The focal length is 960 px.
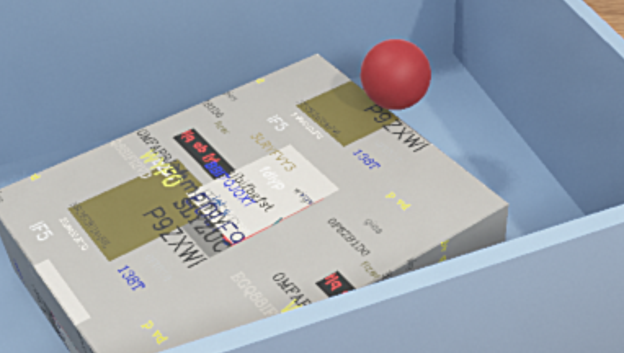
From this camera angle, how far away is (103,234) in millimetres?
486

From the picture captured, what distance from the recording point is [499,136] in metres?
0.612

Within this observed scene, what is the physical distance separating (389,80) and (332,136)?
0.044 m

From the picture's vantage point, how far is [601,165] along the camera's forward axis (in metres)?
0.518

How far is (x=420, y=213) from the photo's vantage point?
1.580 feet

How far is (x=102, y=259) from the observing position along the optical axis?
47.3 centimetres

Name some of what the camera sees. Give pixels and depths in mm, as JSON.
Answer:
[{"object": "ball", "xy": [396, 74], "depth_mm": 522}, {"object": "box", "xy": [236, 216], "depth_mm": 489}]

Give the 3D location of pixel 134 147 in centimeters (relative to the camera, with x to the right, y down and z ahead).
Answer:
(-9.5, -1.5, 53.5)

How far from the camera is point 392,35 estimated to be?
656 mm

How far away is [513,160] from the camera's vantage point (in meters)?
0.593

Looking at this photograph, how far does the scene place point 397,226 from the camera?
47.6 centimetres

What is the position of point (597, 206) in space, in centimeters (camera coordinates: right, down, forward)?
(16.2, 1.7, 53.6)
